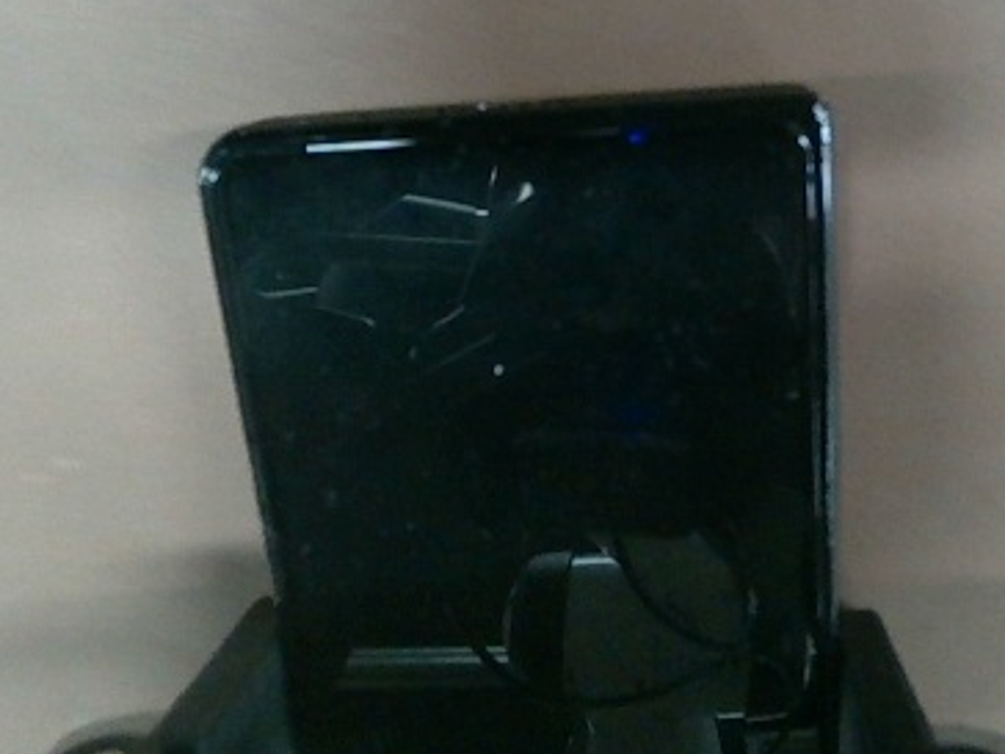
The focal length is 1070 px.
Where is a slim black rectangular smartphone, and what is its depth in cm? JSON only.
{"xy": [534, 324], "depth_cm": 12.0}
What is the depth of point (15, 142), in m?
0.133
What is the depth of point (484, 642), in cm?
13.1
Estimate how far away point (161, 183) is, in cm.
13.4
